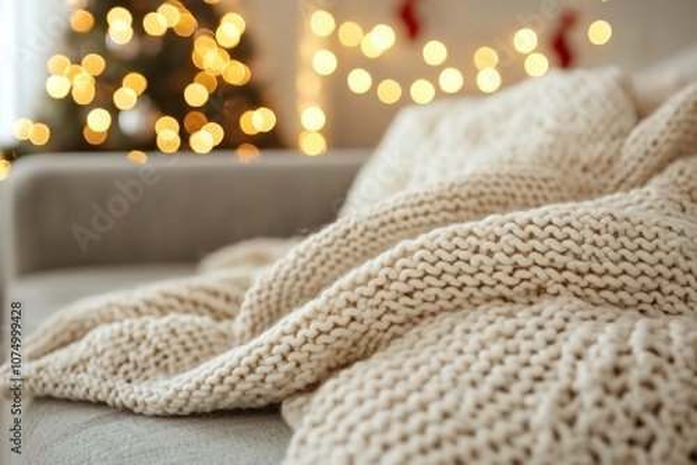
Estimate depth: the red ornament at 563,39. Roughly is fine.
Answer: 3.3 m
distance point 653,166 and the red ornament at 563,39
Roughly is fine.
Answer: 1.4 m
Give me the range from the camera to point 653,166. Roughly is fine.
Answer: 2.0 m
If I'm looking through this camera, how far away is point 77,59? Roughly is fine.
Answer: 3.9 m
